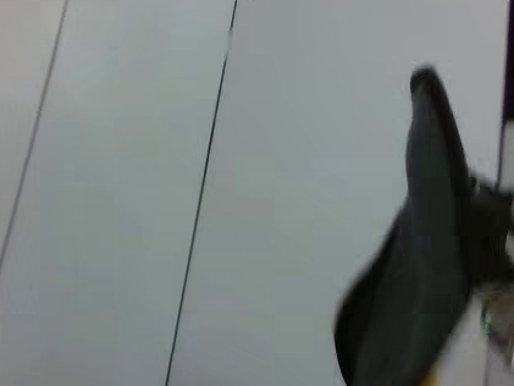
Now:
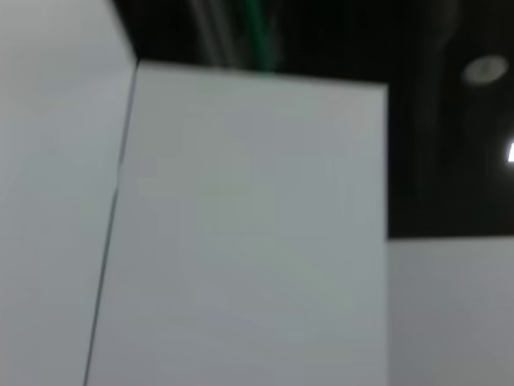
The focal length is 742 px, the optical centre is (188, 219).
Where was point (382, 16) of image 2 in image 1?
out of view
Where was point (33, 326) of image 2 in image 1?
[153, 156]
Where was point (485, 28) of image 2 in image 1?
out of view
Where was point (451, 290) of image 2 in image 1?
out of view
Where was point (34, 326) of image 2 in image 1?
[154, 156]
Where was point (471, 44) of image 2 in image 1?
out of view
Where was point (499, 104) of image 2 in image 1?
out of view
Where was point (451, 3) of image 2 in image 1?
out of view
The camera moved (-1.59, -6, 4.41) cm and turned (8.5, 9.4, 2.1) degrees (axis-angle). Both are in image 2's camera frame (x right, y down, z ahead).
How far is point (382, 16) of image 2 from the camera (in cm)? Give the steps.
Match in image 1: out of view, so can't triangulate
Depth by eye ≈ 231.0 cm
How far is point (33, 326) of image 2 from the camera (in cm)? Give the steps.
Match in image 1: (153, 156)
Lens distortion: small
Without the rotation = (153, 156) rotated by (-8.5, -9.4, -2.1) degrees = (29, 270)
Parallax in y = 270 - 326 = -56 px
Pixels from centre = 270 - 219 = 51 px
Depth = (focal length * move down - pixels from centre * move ahead) / parallax = (742 * (-6) - 51 * 4.41) / (-56) = (-4452 - 224.91) / (-56) = -4676.91 / (-56) = 83.5 cm
